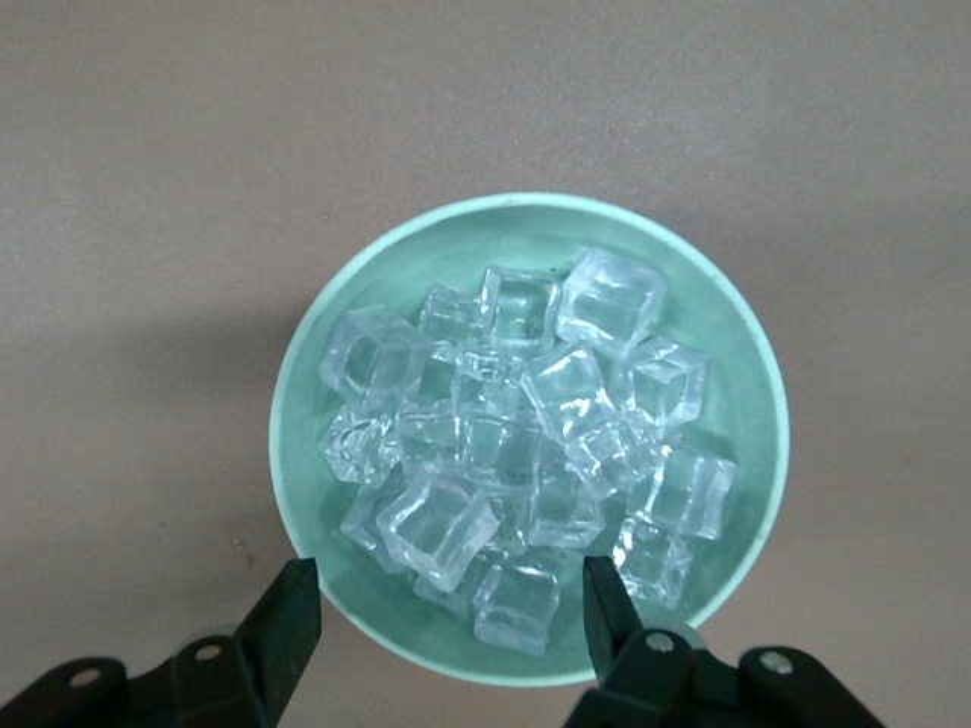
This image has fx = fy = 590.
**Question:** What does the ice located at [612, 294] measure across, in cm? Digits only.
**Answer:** 2.6

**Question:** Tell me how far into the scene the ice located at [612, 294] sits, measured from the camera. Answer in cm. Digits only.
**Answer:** 15.7

